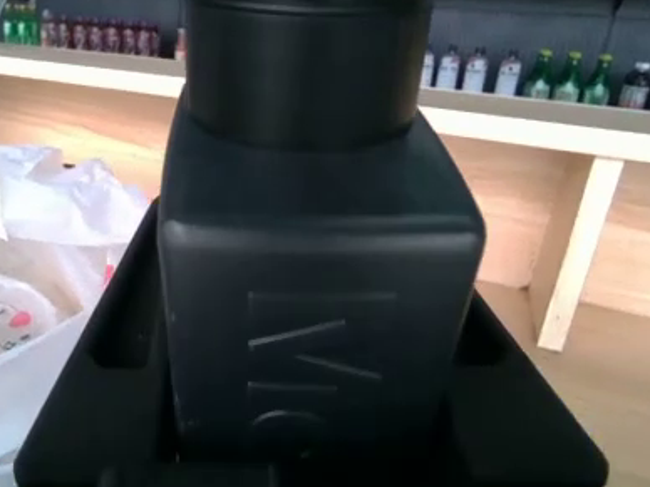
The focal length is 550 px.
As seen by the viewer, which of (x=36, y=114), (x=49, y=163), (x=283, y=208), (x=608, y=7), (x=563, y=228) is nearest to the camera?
(x=283, y=208)

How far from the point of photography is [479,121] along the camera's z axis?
41.4 cm

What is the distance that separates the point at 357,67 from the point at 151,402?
2.00 inches

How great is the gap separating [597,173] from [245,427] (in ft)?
1.331

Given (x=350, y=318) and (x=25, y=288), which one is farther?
(x=25, y=288)

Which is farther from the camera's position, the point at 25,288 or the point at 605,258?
the point at 605,258

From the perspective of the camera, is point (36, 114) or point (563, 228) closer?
point (563, 228)

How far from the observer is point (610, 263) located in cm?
51.6

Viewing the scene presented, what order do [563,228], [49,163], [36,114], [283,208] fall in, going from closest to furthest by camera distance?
[283,208], [49,163], [563,228], [36,114]

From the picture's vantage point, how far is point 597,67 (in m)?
1.887

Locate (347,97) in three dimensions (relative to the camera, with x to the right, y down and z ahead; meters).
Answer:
(0.002, -0.018, 0.068)

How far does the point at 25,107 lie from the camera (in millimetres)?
627

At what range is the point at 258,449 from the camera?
0.076 m

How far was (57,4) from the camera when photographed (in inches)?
86.14

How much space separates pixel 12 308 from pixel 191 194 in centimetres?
36.4

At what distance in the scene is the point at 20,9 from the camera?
6.586 ft

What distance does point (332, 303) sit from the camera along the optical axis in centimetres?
6.5

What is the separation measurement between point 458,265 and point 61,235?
279 millimetres

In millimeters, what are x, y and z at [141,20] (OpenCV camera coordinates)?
(-766, -933, 2162)

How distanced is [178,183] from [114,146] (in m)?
0.606

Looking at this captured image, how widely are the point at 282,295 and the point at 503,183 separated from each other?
0.468 metres

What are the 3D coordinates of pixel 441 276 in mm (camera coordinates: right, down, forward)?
(13, 4, 65)

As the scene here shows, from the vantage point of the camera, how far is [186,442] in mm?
74
